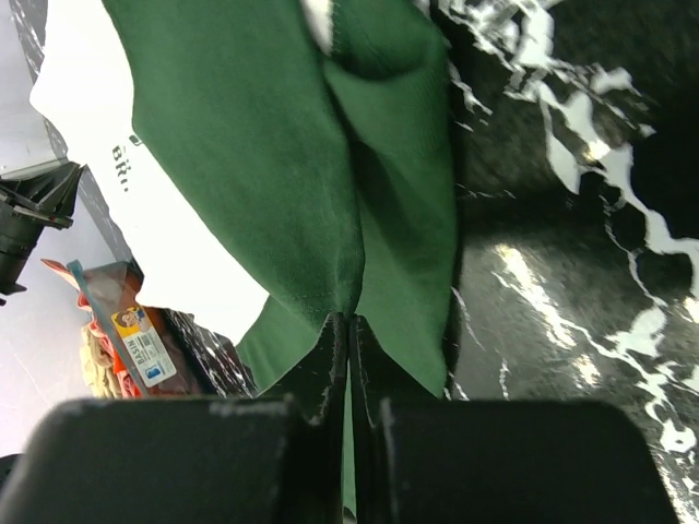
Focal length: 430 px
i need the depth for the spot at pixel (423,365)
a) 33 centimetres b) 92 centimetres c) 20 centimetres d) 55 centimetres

c

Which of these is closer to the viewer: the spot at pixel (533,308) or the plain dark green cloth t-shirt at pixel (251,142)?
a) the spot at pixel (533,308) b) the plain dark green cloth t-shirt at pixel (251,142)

a

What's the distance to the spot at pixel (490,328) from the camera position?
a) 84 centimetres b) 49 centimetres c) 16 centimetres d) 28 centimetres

c

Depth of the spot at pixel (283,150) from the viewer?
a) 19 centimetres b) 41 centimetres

a

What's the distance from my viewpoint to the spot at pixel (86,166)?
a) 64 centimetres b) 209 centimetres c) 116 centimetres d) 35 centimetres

a

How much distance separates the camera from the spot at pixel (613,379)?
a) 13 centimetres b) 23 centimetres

a

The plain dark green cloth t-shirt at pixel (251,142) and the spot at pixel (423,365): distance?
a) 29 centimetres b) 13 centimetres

b

